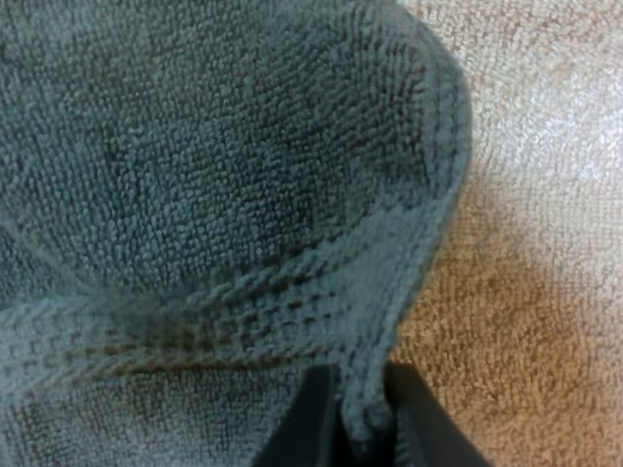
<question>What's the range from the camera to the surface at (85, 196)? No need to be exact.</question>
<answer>The surface at (85, 196) appears at a camera distance of 15 cm.</answer>
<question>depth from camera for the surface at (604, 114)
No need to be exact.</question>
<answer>Along the camera's viewing axis, the surface at (604, 114) is 19 cm out.</answer>
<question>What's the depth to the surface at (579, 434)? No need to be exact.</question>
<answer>Seen from the camera, the surface at (579, 434) lies at a depth of 20 cm.</answer>
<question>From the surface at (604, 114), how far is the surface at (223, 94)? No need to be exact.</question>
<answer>The vector from the surface at (604, 114) to the surface at (223, 94) has a length of 12 cm.</answer>
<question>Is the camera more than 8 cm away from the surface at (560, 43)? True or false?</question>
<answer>true</answer>
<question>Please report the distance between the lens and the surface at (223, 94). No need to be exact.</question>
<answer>Looking through the camera, the surface at (223, 94) is about 15 cm away.</answer>
